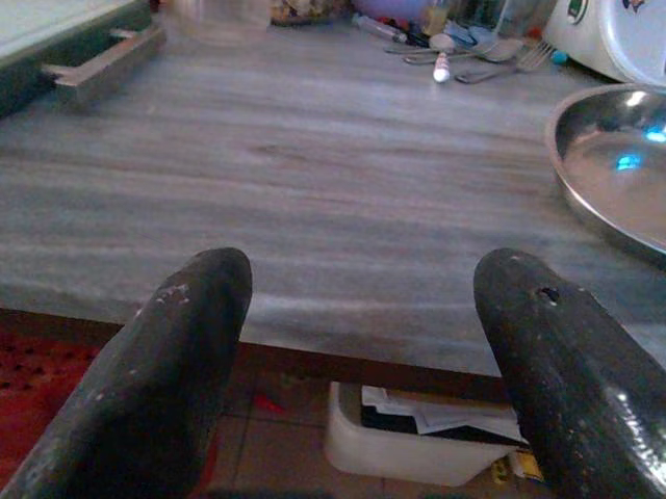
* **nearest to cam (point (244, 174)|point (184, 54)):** Point (244, 174)
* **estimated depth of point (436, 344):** 0.156 m
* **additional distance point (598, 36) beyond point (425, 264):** 0.280 m
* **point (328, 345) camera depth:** 0.148 m
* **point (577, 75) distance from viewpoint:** 0.493 m
